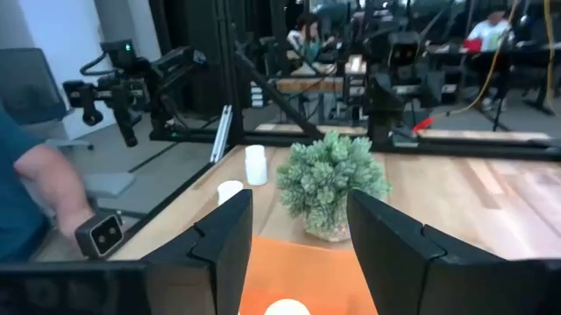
1. distance camera pixel (89, 161)
A rough figure will do. Say it as you would aloud.
Three hundred eleven centimetres.
2. distance camera pixel (49, 56)
A rough figure will do. Say it as you would aloud.
Three hundred thirty-five centimetres.
3. distance camera pixel (108, 258)
A rough figure will do. Say it as you would aloud.
Thirty-nine centimetres.
4. distance camera pixel (24, 74)
A rough figure will do. Say it as you would aloud.
Three hundred six centimetres.
5. distance camera pixel (166, 18)
A rough figure will do. Say it as you would aloud.
Three hundred twenty-seven centimetres.
6. distance camera pixel (514, 204)
A rough figure will do. Say it as you would aloud.
Forty-five centimetres.
